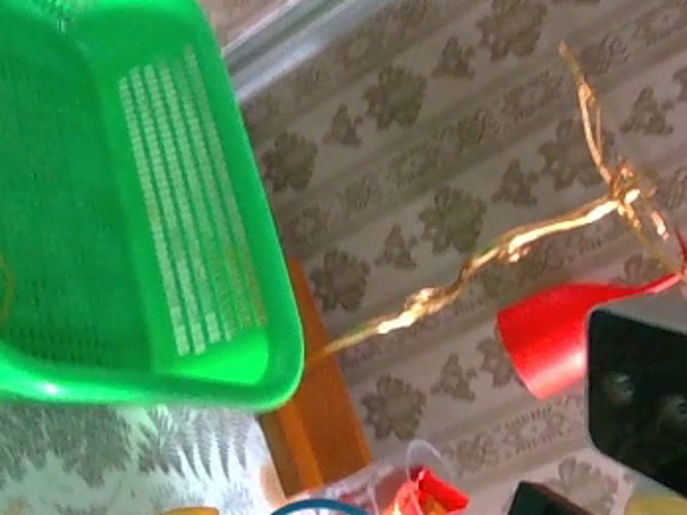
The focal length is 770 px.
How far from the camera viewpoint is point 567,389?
2.261 feet

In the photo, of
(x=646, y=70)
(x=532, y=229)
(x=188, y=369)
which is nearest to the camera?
(x=188, y=369)

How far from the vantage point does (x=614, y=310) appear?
0.185 metres

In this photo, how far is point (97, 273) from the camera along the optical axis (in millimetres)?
530

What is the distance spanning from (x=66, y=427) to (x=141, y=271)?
14.1 centimetres

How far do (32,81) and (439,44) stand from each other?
1.249ft

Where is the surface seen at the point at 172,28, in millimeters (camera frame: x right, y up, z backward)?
(-133, 180, -617)

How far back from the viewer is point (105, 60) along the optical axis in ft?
2.061

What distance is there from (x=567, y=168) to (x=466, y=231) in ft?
0.370

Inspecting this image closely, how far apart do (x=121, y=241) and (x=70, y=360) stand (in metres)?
0.115

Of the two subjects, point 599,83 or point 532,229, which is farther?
point 599,83

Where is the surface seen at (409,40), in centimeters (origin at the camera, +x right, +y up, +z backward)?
(6.8, 21.9, -77.3)

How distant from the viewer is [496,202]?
2.384 feet

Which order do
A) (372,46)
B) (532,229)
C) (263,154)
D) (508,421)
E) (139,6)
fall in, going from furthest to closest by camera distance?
1. (263,154)
2. (372,46)
3. (508,421)
4. (139,6)
5. (532,229)

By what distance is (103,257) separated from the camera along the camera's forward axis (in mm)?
541

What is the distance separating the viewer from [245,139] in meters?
0.579

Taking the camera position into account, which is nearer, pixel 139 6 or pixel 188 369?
pixel 188 369

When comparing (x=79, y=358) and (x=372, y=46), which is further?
(x=372, y=46)

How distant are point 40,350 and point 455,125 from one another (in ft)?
1.461

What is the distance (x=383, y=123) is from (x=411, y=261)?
0.144 meters

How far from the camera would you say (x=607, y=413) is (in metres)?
0.192

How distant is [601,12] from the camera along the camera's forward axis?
687 millimetres

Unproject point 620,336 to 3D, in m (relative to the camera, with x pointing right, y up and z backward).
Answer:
(0.068, -0.019, -0.184)
